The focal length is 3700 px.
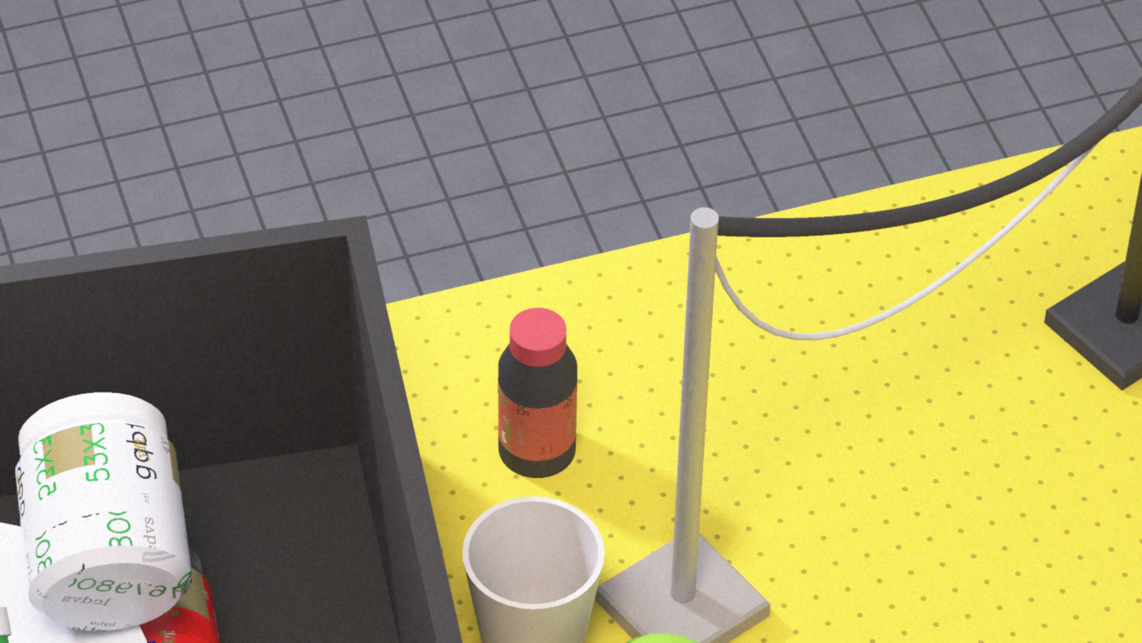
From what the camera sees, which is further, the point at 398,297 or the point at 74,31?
the point at 74,31

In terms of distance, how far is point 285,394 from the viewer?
77.41 inches

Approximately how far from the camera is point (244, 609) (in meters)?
1.93

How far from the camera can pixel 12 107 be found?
10.865 feet

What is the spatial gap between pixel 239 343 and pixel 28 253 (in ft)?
4.27

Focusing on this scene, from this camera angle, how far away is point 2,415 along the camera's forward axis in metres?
1.93

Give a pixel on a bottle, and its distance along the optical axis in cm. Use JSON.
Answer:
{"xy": [537, 396], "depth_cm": 194.7}

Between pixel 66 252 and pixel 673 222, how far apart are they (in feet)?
1.73

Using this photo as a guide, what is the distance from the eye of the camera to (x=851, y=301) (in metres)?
2.09

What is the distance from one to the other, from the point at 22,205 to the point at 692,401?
1.53 meters

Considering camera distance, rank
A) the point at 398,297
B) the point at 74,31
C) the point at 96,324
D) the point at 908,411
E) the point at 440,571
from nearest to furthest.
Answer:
1. the point at 440,571
2. the point at 96,324
3. the point at 908,411
4. the point at 398,297
5. the point at 74,31

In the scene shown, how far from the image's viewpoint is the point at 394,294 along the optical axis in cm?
316.9

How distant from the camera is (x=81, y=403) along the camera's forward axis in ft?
5.86

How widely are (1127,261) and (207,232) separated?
1.34 meters

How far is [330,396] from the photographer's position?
1975 mm

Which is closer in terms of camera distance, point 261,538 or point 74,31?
point 261,538

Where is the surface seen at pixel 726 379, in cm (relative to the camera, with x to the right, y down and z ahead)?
(8.6, 3.2, 204.6)

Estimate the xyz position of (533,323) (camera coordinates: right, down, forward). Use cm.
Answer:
(-2.0, 0.1, 194.1)
